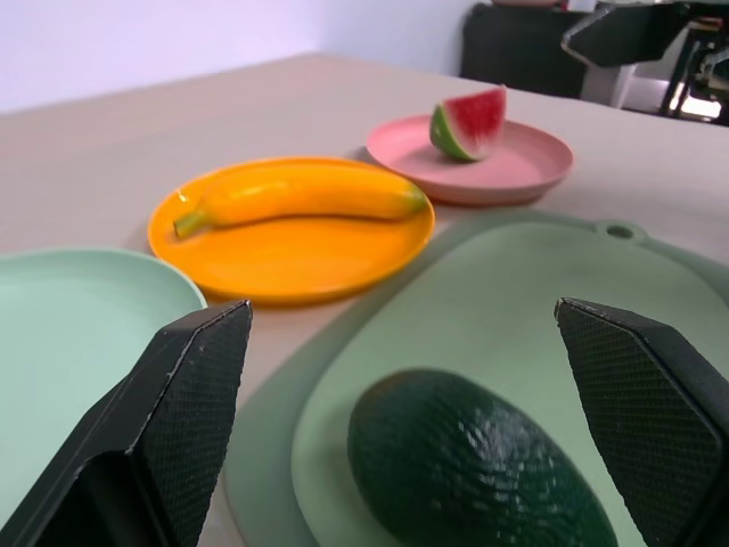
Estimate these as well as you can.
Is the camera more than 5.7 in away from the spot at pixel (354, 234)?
yes

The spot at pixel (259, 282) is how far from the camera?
10.5 in

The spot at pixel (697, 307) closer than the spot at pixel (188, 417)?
no

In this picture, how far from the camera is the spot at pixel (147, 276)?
10.0 in

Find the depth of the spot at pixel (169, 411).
2.5 in

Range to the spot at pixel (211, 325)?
3.2 in

